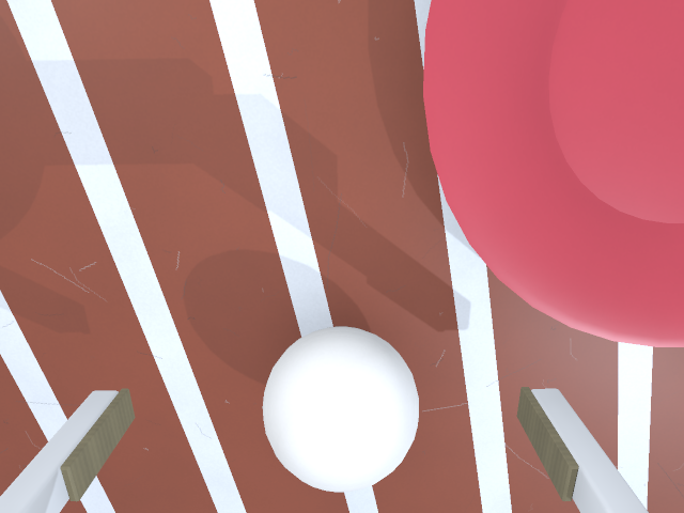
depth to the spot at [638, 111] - 0.110 m
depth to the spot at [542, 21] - 0.101 m
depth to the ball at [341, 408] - 0.100 m
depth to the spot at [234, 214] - 0.125 m
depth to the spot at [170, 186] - 0.122 m
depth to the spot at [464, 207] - 0.108 m
